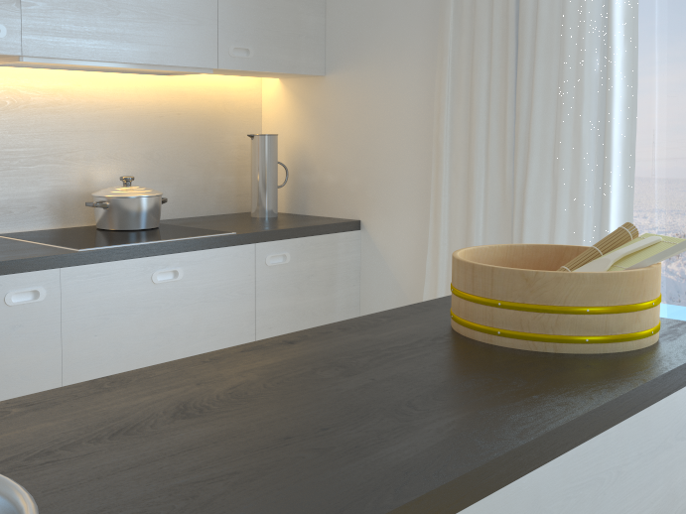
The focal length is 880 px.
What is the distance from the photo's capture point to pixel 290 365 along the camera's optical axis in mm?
1408

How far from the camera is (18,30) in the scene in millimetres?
2614

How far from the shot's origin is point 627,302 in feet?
4.99

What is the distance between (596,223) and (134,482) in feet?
7.40

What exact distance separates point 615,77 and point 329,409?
78.0 inches

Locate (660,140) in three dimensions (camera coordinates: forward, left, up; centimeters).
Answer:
(289, -103, 38)

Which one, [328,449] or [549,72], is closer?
[328,449]

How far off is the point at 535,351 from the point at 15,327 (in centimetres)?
161

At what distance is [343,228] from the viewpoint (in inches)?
140

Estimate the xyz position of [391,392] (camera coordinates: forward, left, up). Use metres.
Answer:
(1.28, -0.07, -0.19)

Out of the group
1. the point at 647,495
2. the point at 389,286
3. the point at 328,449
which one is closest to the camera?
the point at 328,449

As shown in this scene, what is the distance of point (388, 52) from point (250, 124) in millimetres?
784

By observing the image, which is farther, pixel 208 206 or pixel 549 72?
pixel 208 206

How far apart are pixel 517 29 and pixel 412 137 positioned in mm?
613

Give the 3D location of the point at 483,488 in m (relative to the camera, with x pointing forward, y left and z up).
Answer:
(1.02, -0.16, -0.26)

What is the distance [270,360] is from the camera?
1.44 m

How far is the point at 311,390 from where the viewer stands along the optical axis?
1279 millimetres

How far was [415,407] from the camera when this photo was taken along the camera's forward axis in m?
1.21

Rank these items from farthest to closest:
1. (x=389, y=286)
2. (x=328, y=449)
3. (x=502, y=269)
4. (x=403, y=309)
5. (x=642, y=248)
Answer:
(x=389, y=286), (x=403, y=309), (x=642, y=248), (x=502, y=269), (x=328, y=449)

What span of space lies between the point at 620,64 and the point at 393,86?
0.94 metres

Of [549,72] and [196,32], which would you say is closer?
[549,72]

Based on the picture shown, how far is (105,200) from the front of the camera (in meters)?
3.14

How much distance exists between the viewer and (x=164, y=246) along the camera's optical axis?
2881mm
